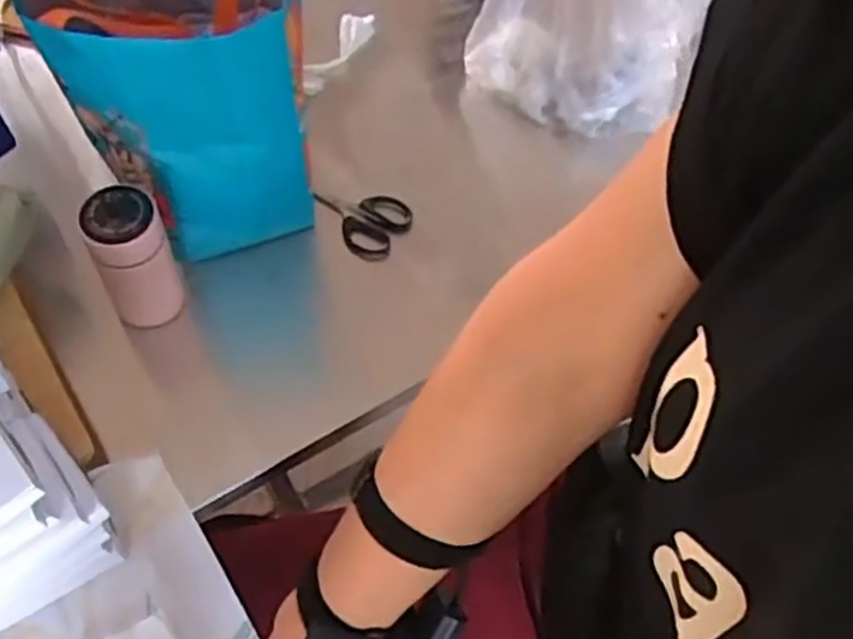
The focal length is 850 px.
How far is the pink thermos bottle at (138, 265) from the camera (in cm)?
71.1
